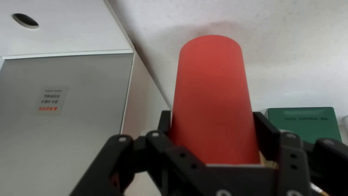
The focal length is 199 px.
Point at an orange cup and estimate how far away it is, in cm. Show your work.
Location: (212, 92)
Endpoints: (172, 110), (249, 96)
Span in the image = sqrt((249 - 172)**2 + (110 - 96)**2) = 78 px
Real span ~ 6.1 cm
Distance = focal length * real span / span in the image = 199 * 6.1 / 78 = 15.6 cm
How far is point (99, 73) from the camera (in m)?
0.223
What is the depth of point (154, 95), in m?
0.303
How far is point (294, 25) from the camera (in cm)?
20.0
